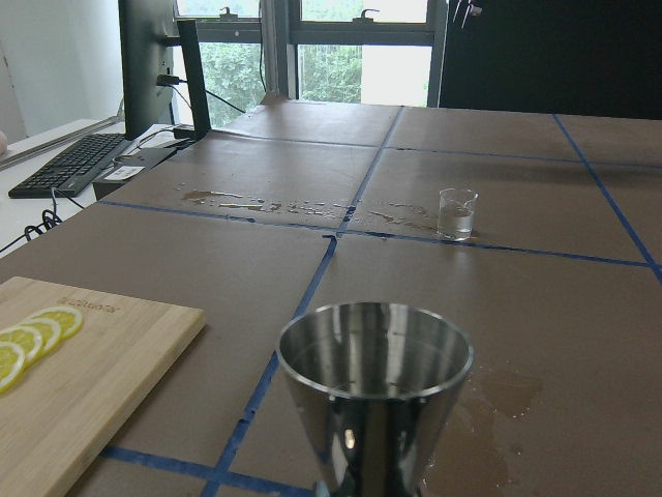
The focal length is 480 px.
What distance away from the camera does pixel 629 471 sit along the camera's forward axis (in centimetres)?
34.4

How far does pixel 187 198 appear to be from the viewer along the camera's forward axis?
77.9 centimetres

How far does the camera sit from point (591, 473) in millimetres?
343

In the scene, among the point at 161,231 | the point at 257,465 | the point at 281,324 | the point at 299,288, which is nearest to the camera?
the point at 257,465

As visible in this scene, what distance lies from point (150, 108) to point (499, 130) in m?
0.790

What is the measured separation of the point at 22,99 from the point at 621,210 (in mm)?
2252

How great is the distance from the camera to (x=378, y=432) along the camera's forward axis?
0.625 feet

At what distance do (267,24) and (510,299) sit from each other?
3.592 feet

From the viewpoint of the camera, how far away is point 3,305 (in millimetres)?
488

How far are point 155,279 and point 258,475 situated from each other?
302 mm

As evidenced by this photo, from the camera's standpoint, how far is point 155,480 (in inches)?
13.30

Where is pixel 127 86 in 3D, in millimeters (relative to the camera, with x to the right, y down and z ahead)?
(-379, -306, 893)

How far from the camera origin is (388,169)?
90.5 centimetres

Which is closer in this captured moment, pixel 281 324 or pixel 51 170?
pixel 281 324

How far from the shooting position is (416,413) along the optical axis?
0.622 ft

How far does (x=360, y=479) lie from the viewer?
0.203 meters

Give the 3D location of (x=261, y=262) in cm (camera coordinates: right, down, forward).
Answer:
(-8.8, 1.4, 60.2)

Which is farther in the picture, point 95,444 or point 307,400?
point 95,444

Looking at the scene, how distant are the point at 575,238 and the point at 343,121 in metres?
0.705

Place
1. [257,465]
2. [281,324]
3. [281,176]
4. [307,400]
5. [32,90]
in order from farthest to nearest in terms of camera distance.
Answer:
[32,90]
[281,176]
[281,324]
[257,465]
[307,400]

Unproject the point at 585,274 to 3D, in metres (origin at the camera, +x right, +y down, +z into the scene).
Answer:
(0.306, 0.028, 0.578)

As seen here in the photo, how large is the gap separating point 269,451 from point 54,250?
44.1 centimetres

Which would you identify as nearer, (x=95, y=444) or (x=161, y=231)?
(x=95, y=444)
